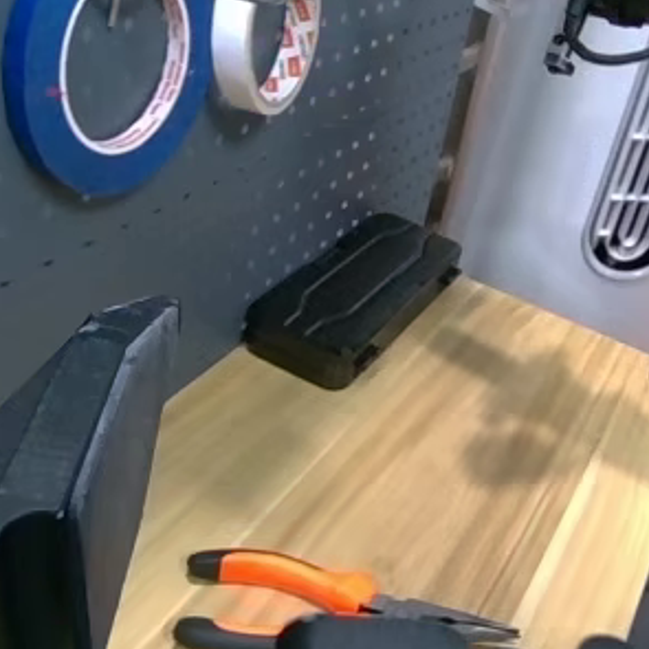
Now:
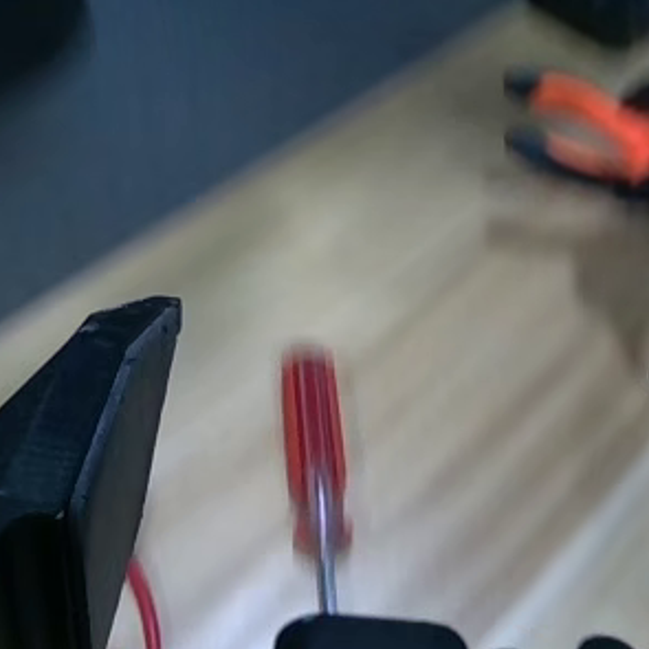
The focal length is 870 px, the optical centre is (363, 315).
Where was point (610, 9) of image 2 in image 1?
[327, 346]
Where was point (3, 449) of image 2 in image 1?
on the gripper
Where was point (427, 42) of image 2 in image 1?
hidden
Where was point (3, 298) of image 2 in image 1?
out of view
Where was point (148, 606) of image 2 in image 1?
out of view
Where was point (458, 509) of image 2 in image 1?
out of view
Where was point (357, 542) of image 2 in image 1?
out of view
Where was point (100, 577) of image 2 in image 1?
on the gripper
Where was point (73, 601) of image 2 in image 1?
on the gripper
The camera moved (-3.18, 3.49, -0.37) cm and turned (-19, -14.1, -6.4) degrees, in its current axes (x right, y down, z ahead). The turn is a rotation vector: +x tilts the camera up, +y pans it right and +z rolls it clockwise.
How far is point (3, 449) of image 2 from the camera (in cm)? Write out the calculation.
In image 1: it moves with the camera, so can't triangulate
Depth by eye ≈ 8.7 cm
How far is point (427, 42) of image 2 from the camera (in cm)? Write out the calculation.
In image 1: hidden, so can't triangulate
Depth by eye ≈ 47.7 cm
